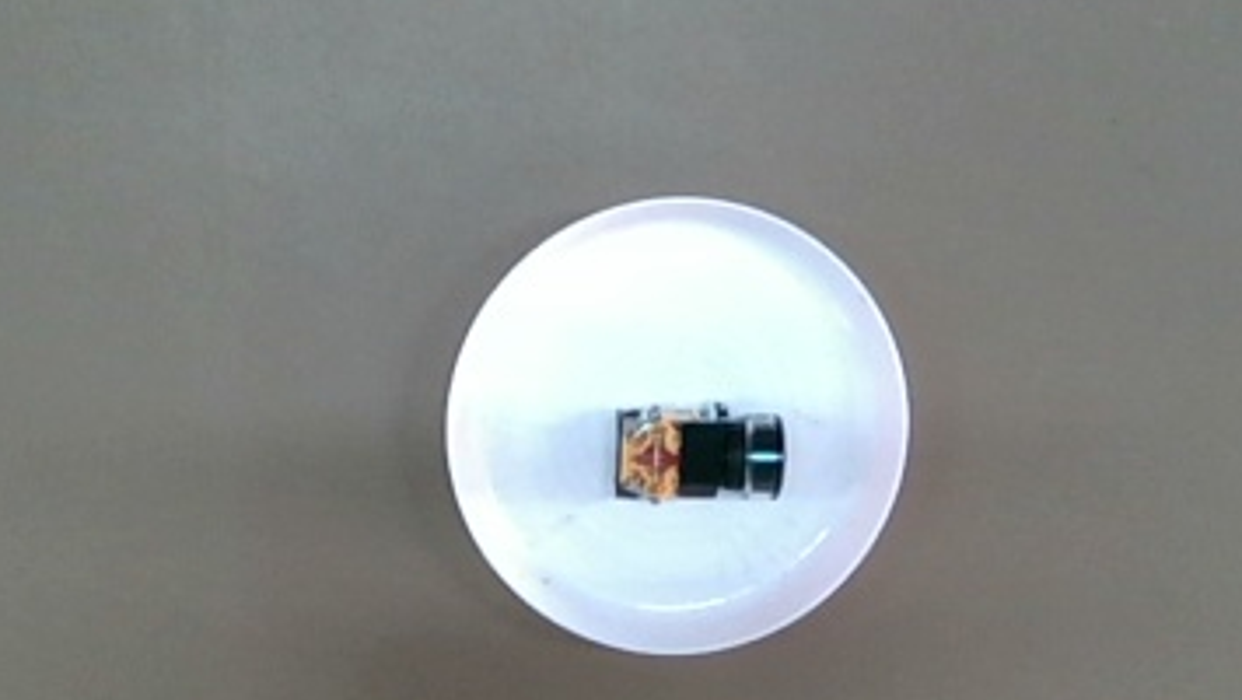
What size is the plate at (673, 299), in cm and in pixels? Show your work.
Actual size: about 18.6 cm
Edge pixels: (513, 590), (839, 263)
Apparent size = sqrt((839 - 513)^2 + (590 - 263)^2) = 462 px
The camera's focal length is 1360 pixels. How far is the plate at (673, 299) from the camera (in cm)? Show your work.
Depth = focal length * actual size / apparent size = 1360 * 18.6 / 462 = 54.8 cm
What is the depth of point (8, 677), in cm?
57.5
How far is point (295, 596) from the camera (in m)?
0.572
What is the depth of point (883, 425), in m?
0.553
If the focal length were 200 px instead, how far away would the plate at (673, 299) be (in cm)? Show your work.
Depth = focal length * actual size / apparent size = 200 * 18.6 / 462 = 8.1 cm
